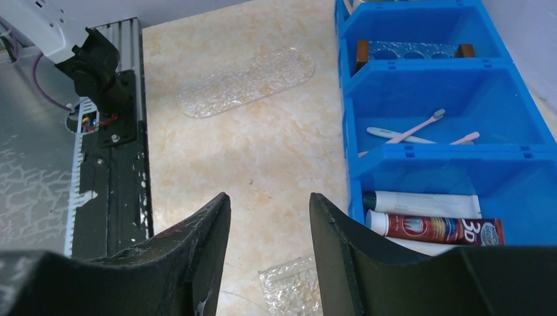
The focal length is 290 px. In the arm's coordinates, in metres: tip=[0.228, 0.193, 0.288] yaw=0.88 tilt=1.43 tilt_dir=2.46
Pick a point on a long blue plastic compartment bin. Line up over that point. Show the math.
Long blue plastic compartment bin: at (502, 169)
Spot straight below the gripper: (285, 285)
Gap right in the image ≈ 0.273 m
Gap up in the image ≈ 0.114 m
Image right, in the arm's axes = (cos(yaw), sin(yaw)) = (cos(0.88), sin(0.88)) = (0.637, 0.771)
Image up, in the arm's axes = (-sin(yaw), cos(yaw)) = (-0.771, 0.637)
Move = gap right · image right + gap up · image up = 0.273 · (0.637, 0.771) + 0.114 · (-0.771, 0.637) = (0.086, 0.283) m
New position = tip + move = (0.228, 0.193) + (0.086, 0.283) = (0.314, 0.476) m
Distance to move = √(0.086² + 0.283²) = 0.296 m
Lined up before the move (within 0.02 m)? 0.296 ≥ 0.02, so no
